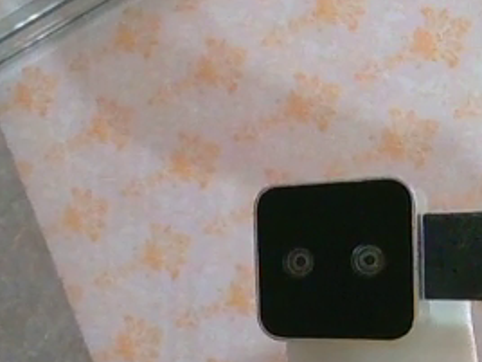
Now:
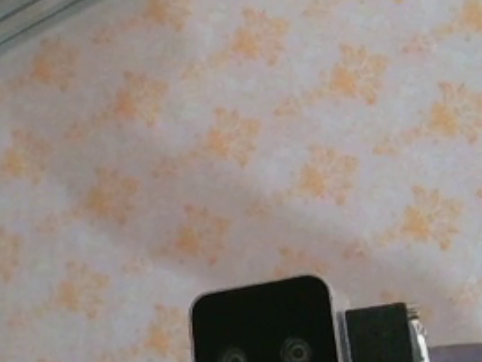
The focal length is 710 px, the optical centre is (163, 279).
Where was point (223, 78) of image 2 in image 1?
[304, 43]
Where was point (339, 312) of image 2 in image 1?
moved
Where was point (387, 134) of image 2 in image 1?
[468, 97]
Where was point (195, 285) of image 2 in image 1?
hidden
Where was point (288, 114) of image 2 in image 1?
[368, 78]
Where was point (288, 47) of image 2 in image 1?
[369, 11]
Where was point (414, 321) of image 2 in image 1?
moved
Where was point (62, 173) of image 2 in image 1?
[145, 139]
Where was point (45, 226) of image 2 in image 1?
[130, 189]
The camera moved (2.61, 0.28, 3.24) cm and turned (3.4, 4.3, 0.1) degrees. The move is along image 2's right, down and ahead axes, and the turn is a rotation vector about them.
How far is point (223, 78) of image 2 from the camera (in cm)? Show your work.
Same point in image 1: (304, 43)
Lens distortion: small
With the camera's turn undone = (304, 43) rotated by (-3.4, -4.3, -0.1) degrees = (247, 91)
Disparity in x = 247 - 223 = 24 px
Pixels from centre = 247 - 163 = 84 px
Depth = (focal length × move right - pixels from centre × move ahead) / disparity = (710 × 2.61 - 84 × 3.24) / 24 = (1853.1 - 272.16) / 24 = 1580.94 / 24 = 65.9 cm
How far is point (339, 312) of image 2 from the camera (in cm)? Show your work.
Same point in image 1: it moved, so can't triangulate
Depth by eye ≈ 19.0 cm
